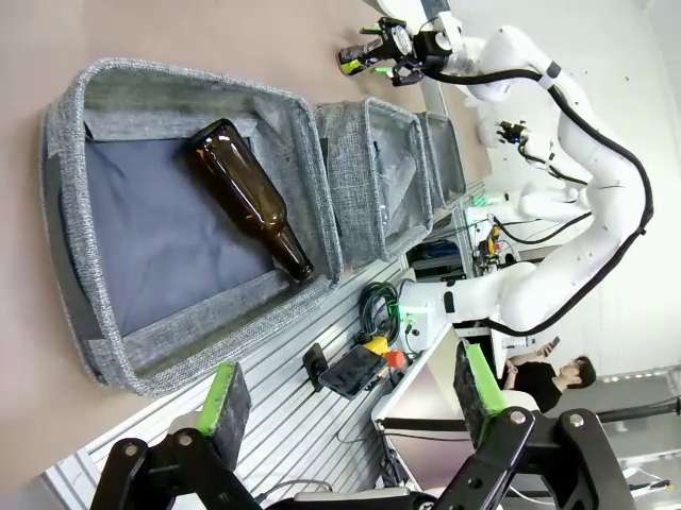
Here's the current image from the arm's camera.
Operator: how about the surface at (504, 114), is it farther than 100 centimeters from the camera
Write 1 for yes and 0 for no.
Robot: 1
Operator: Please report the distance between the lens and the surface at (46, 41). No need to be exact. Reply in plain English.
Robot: The distance between the lens and the surface at (46, 41) is 21 centimeters.
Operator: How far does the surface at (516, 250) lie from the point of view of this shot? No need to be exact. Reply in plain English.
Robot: The depth of the surface at (516, 250) is 280 centimeters.
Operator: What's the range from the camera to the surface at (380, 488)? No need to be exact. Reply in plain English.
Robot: From where the picture was taken, the surface at (380, 488) is about 80 centimeters away.
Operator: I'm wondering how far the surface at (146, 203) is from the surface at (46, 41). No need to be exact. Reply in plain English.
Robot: Straight-line distance, the surface at (46, 41) to the surface at (146, 203): 18 centimeters.
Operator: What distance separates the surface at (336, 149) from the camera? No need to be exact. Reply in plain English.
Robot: The surface at (336, 149) is at a depth of 47 centimeters.
